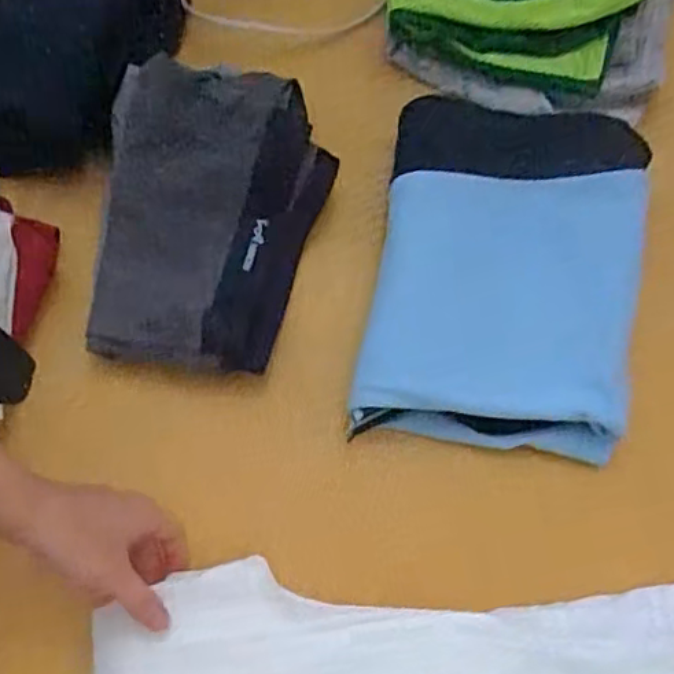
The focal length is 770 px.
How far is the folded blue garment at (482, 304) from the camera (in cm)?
55.6
